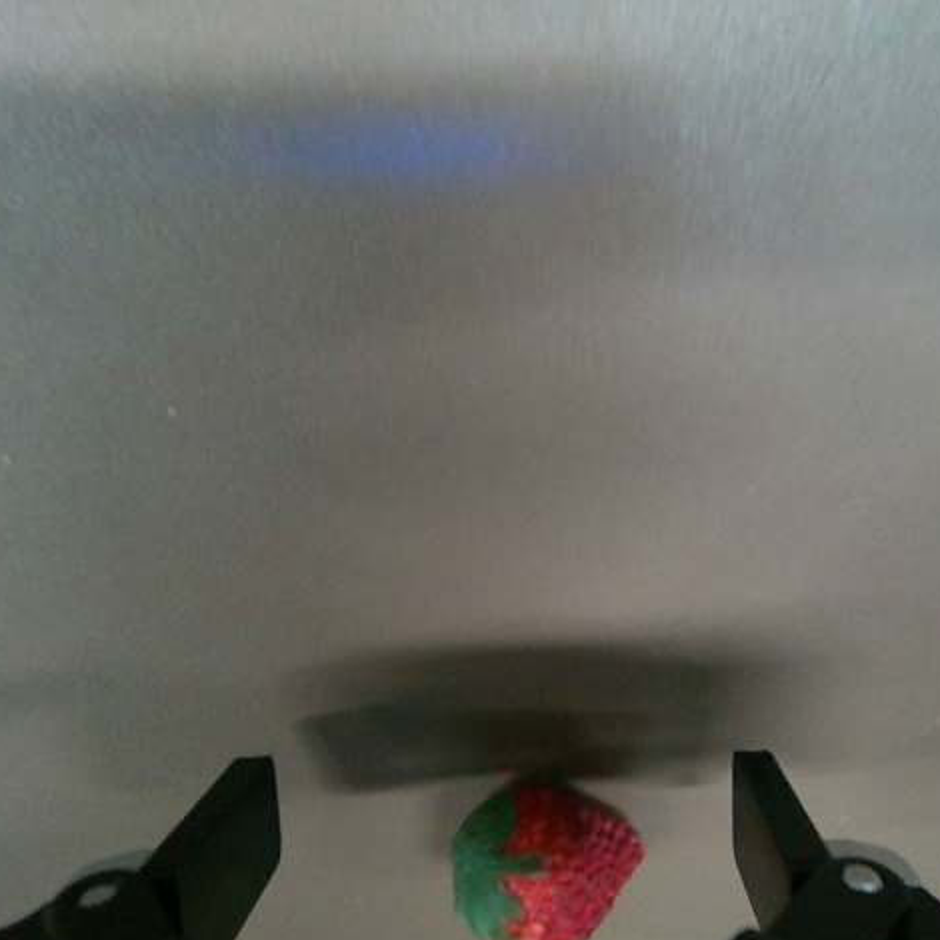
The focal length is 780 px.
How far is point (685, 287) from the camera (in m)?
0.12
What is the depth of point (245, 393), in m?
0.12
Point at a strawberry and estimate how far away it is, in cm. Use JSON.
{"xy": [545, 859], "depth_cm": 14.8}
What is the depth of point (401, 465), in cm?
12.8
